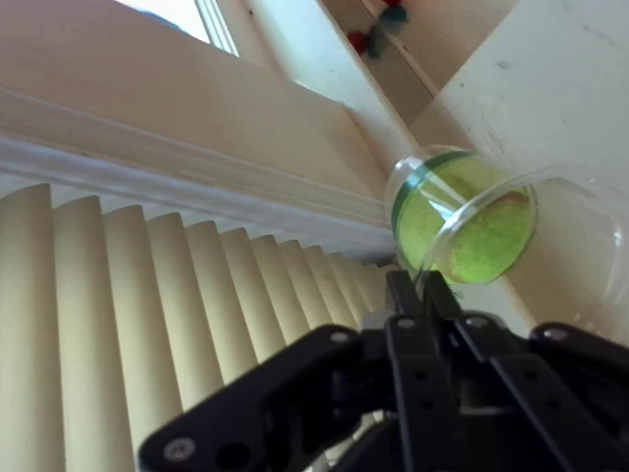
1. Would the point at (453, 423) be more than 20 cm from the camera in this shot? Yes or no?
no
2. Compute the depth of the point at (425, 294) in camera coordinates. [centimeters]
15.0 cm
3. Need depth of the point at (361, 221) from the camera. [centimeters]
33.7 cm
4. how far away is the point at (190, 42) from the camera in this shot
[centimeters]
34.4 cm
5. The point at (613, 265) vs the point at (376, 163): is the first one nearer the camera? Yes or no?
yes
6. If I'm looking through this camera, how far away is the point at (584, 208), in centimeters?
33.7 cm
